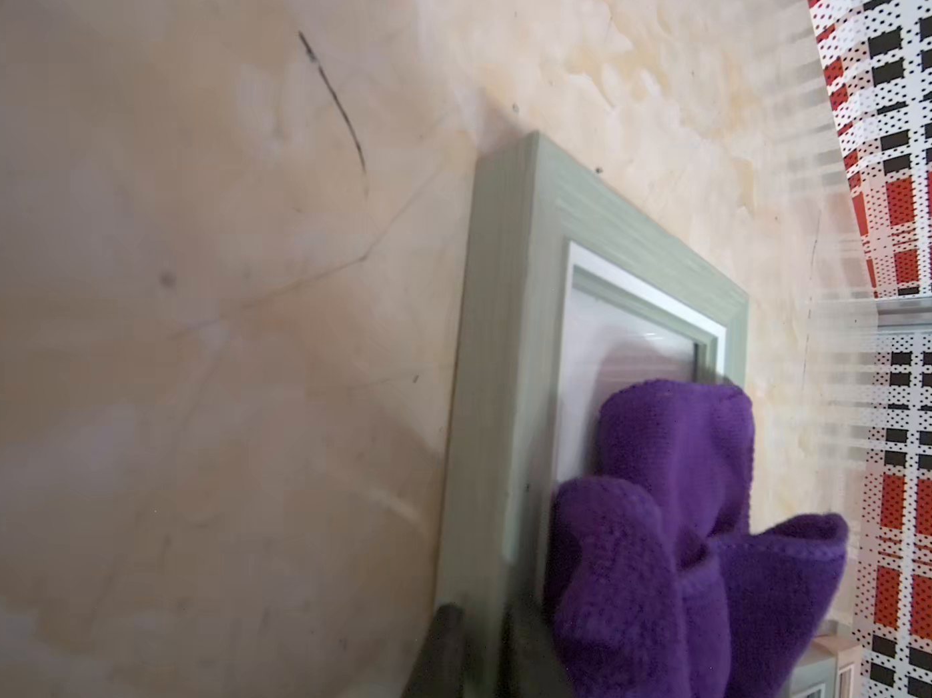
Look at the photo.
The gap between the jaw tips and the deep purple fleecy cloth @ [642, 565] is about 36mm.
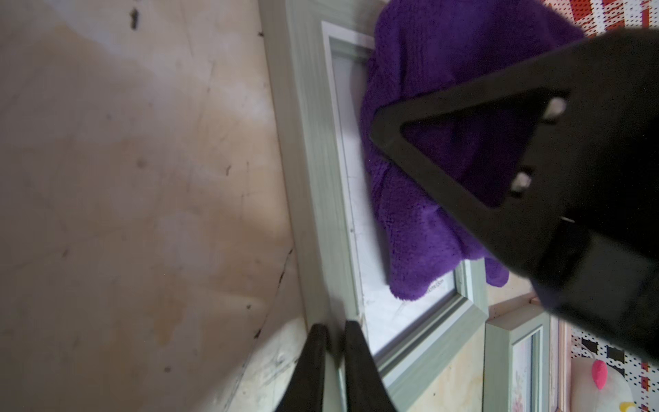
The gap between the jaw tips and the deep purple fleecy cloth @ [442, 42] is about 118mm.
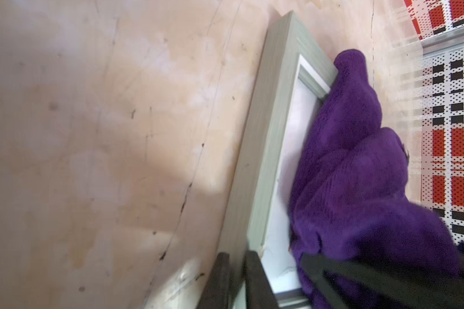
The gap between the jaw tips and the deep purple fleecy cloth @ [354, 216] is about 71mm.
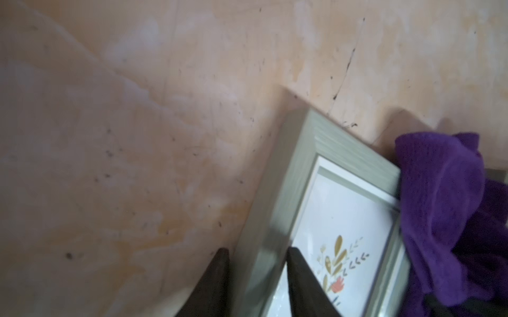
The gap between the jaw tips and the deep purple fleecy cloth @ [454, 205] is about 145mm.
